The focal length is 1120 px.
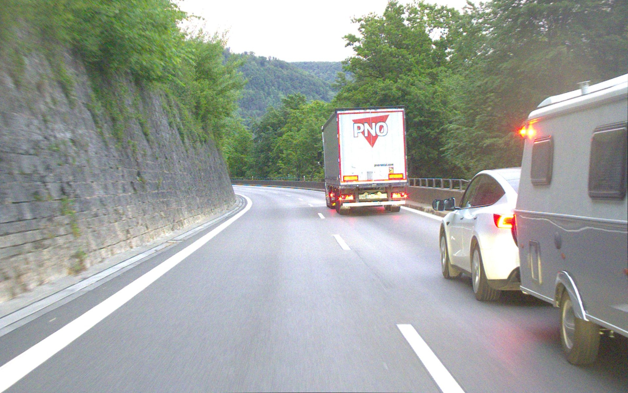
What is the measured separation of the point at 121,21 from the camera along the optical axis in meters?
25.7

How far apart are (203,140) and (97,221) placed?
28.8 meters

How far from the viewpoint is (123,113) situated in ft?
89.7

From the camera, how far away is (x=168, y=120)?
126 ft

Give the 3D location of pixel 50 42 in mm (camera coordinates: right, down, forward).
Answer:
(-4955, -2828, 21264)

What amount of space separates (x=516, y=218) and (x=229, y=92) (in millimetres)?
49150

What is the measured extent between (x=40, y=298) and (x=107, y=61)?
1121 cm

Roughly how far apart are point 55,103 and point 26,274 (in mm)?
5945

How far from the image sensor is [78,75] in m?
23.2

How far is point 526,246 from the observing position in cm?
1194

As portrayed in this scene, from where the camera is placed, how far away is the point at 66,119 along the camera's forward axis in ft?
67.7

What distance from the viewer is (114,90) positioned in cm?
2733

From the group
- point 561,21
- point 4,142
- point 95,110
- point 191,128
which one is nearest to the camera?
point 4,142

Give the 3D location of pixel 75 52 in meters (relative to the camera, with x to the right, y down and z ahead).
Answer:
(-4.99, -2.94, 23.63)

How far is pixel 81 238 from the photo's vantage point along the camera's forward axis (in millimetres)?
18858

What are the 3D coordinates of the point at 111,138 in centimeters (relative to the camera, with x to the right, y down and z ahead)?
(-447, -121, 2499)

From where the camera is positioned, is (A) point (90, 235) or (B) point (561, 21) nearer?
(A) point (90, 235)

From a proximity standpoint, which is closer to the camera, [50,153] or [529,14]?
[50,153]

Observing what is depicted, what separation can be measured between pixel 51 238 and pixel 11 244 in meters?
2.31

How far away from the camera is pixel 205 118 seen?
54.4 meters

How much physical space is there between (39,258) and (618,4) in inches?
2154

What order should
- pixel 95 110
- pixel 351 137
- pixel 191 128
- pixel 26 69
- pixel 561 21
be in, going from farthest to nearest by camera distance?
pixel 561 21 → pixel 191 128 → pixel 351 137 → pixel 95 110 → pixel 26 69

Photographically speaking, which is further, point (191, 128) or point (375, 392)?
point (191, 128)
